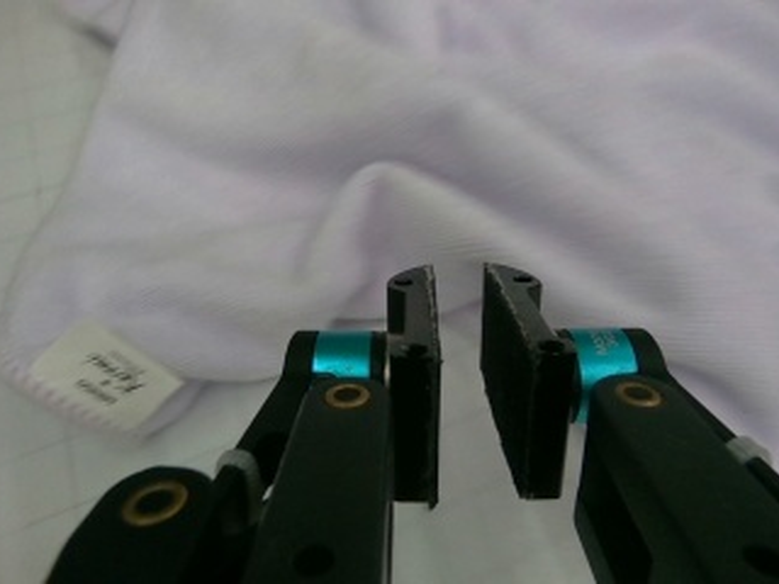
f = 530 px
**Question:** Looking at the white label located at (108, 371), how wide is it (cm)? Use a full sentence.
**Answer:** To fit around the white label located at (108, 371), the fingers should spread 2.1 cm.

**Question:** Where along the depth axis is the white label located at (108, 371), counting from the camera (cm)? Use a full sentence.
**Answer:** The white label located at (108, 371) is at a depth of 16.0 cm.

